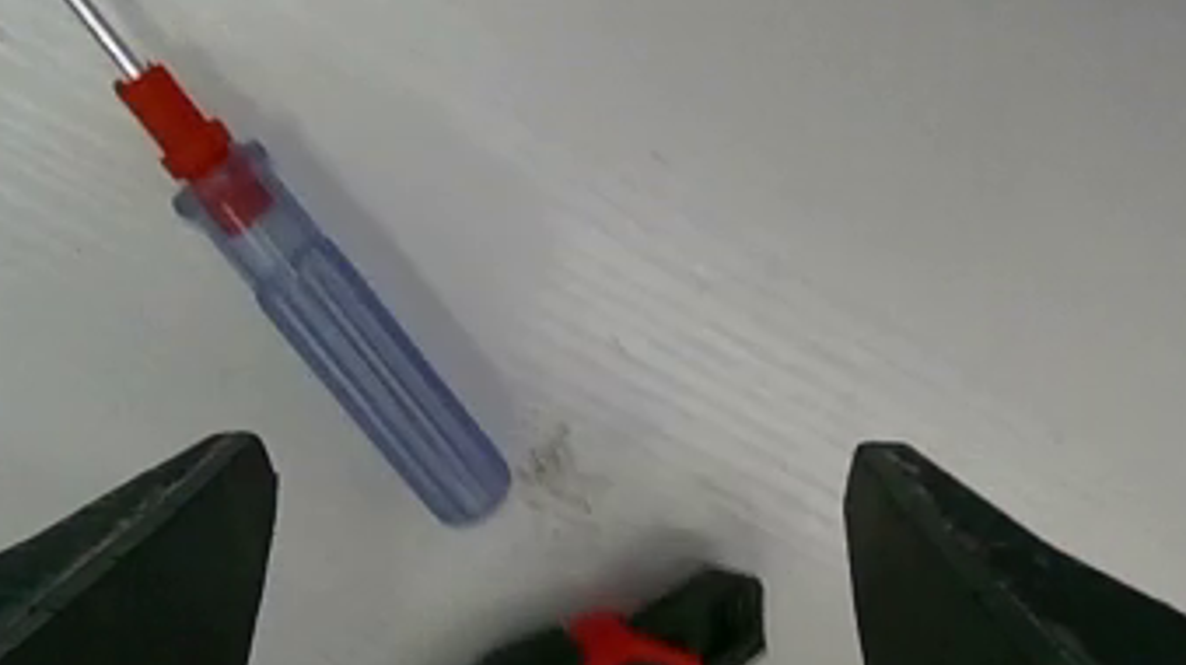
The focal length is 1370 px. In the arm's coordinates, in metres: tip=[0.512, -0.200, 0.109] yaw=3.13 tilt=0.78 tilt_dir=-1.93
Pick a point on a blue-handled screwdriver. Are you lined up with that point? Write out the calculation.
Blue-handled screwdriver: pixel (313, 292)
Where the gripper would land if lowered straight down: (429, 350)
Error right in the image ≈ -0.017 m
Error up in the image ≈ 0.010 m
Image right, in the arm's axes = (cos(yaw), sin(yaw)) = (cos(3.13), sin(3.13)) = (-1.000, 0.012)
Image up, in the arm's axes = (-sin(yaw), cos(yaw)) = (-0.012, -1.000)
Move = error right · image right + error up · image up = -0.017 · (-1.000, 0.012) + 0.010 · (-0.012, -1.000) = (0.017, -0.010) m
New position = tip + move = (0.512, -0.200) + (0.017, -0.010) = (0.529, -0.210) m
Length of the move = √(0.017² + (-0.010)²) = 0.01972 m
Lined up (within 0.02 m)? 0.01972 < 0.02, so yes
